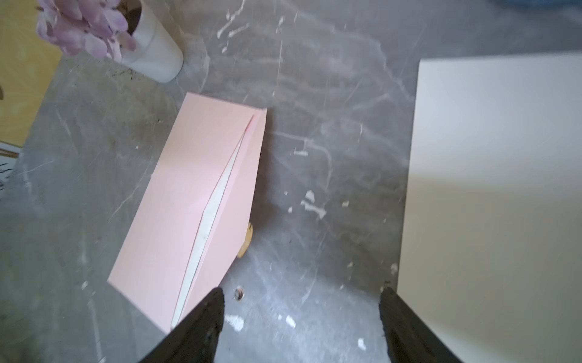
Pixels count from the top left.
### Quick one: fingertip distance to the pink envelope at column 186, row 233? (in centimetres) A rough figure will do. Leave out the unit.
16

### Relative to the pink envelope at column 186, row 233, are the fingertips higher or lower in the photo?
lower

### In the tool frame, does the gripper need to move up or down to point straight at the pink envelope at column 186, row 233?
down

